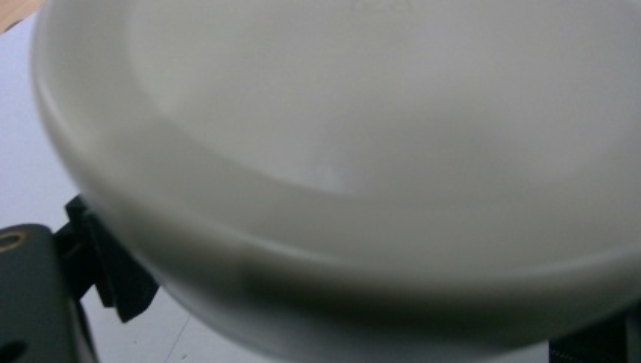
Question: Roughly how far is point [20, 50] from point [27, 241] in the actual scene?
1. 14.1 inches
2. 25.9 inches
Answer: 1

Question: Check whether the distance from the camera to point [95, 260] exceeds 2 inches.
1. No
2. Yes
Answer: 2

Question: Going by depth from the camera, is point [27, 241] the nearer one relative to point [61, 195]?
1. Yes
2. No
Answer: 1

